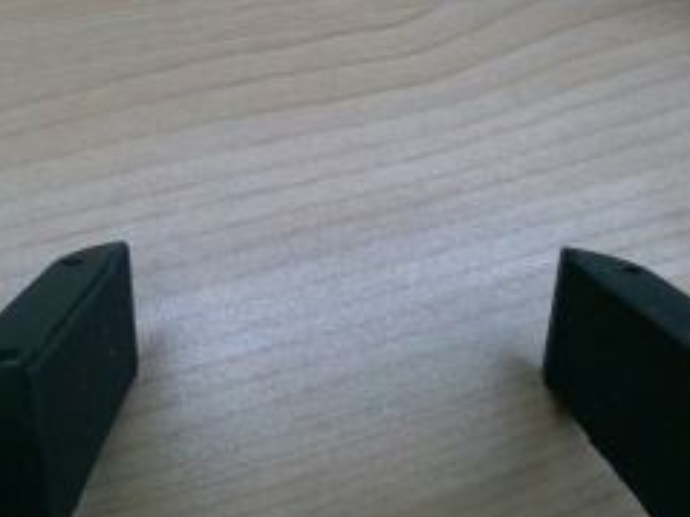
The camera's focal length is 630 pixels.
The distance from the camera to the spot at pixel 391,229 is thirteen centimetres.
Along the camera's viewing axis, the spot at pixel 258,18 is fifteen centimetres out.
In camera coordinates, the spot at pixel 549,342 has a depth of eleven centimetres.
The spot at pixel 674,454 lies at roughly seven centimetres from the camera.
In this image, the depth of the spot at pixel 564,36 is roughly sixteen centimetres.
Looking through the camera, the spot at pixel 590,125 is about fourteen centimetres away.
From the viewpoint of this photo, the spot at pixel 18,345 is six centimetres away.
In the real scene, the spot at pixel 391,229 and the spot at pixel 674,454 are separated by seven centimetres, point to point.
